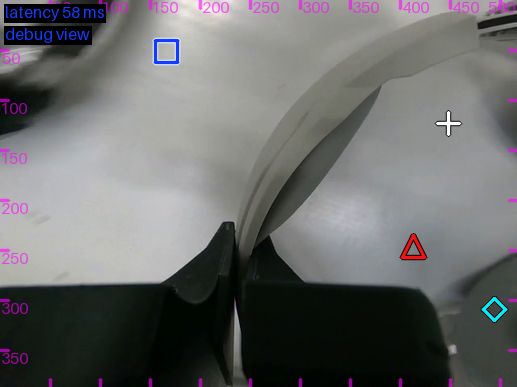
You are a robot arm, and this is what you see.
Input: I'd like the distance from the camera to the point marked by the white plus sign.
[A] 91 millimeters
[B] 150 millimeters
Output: B
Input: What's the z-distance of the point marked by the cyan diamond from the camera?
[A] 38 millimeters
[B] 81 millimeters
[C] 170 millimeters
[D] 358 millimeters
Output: C
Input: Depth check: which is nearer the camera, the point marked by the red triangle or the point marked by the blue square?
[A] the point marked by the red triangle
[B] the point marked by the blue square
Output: B
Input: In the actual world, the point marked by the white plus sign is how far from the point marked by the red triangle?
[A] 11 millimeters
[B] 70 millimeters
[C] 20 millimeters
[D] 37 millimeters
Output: B
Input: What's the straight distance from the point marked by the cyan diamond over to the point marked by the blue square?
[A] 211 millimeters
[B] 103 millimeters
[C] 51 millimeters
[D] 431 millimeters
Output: A
